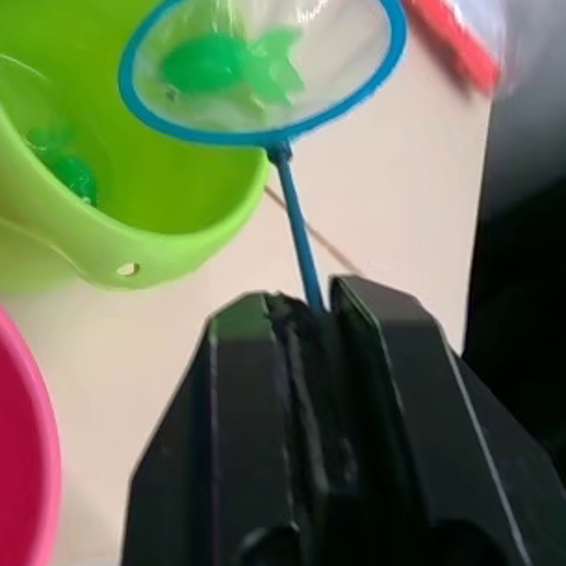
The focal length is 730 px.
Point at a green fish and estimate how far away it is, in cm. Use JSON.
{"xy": [206, 64], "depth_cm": 19.2}
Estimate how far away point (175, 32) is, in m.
0.199
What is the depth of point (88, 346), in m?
0.258
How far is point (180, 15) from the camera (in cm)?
19.9
